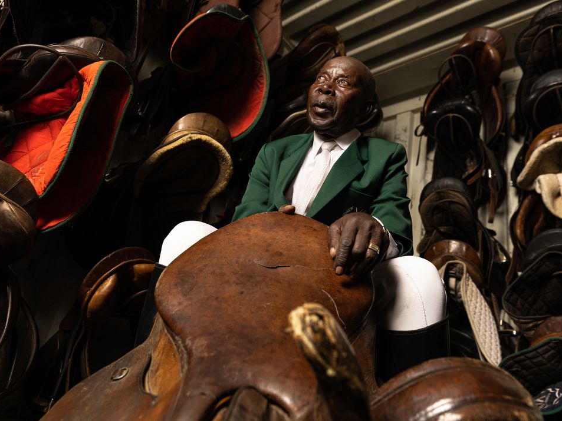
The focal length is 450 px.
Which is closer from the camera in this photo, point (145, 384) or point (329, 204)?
point (145, 384)

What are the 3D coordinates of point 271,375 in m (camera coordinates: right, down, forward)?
(-0.01, 0.16, 0.44)

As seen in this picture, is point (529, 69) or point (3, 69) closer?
point (3, 69)

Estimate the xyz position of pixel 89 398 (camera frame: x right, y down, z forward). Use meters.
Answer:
(-0.24, 0.23, 0.56)

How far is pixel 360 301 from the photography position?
0.64 m

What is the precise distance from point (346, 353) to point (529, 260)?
4.68 ft

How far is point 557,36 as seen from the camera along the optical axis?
189 centimetres

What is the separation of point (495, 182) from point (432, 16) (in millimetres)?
891

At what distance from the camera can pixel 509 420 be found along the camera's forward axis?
361 millimetres

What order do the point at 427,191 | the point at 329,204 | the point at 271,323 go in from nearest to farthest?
the point at 271,323
the point at 329,204
the point at 427,191

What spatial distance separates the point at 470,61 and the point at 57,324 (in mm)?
1982

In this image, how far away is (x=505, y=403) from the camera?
37cm

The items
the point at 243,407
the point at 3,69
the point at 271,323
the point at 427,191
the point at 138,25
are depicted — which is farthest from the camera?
the point at 427,191

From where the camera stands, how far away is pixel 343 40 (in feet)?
7.87

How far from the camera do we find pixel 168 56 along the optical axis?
2016 mm

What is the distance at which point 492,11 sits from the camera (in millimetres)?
2142

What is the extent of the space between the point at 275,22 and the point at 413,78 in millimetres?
888

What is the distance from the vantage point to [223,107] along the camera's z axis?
6.04 ft

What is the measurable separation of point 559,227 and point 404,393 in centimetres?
151

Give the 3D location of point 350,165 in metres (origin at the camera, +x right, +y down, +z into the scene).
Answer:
(0.16, -0.10, 1.02)

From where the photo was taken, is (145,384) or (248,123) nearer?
(145,384)

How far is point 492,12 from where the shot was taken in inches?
84.5

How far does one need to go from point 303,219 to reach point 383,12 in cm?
183
